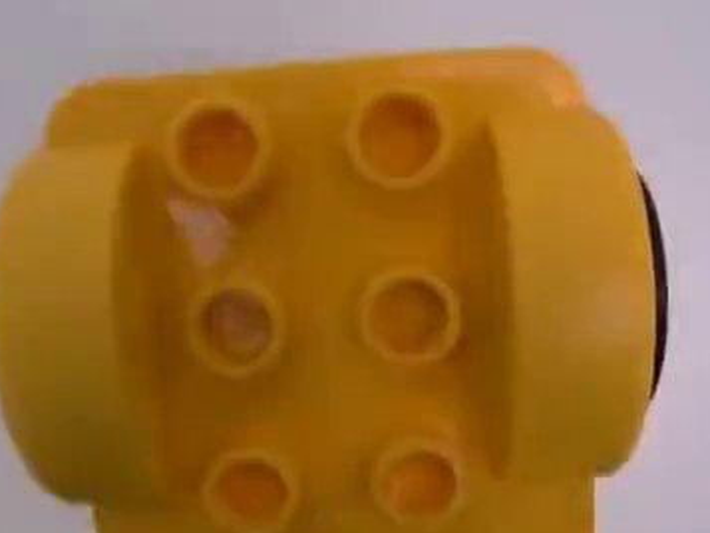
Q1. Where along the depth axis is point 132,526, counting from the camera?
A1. 7.4 cm.

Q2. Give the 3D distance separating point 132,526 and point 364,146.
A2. 4.3 cm.

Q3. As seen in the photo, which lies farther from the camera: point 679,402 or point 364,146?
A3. Point 679,402.

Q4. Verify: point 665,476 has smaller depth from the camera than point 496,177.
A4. No.

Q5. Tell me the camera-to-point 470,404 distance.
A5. 7.2 cm.

